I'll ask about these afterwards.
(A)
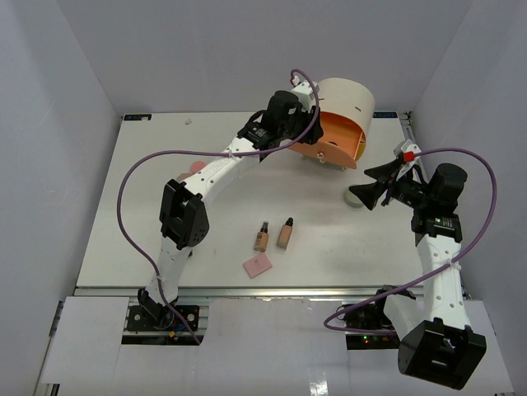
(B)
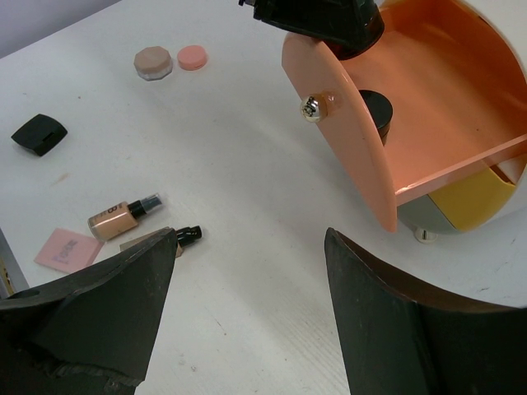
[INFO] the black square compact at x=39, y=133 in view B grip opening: 0.07 m
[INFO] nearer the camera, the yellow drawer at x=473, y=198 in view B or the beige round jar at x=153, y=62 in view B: the yellow drawer
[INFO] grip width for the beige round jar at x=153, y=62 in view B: 0.07 m
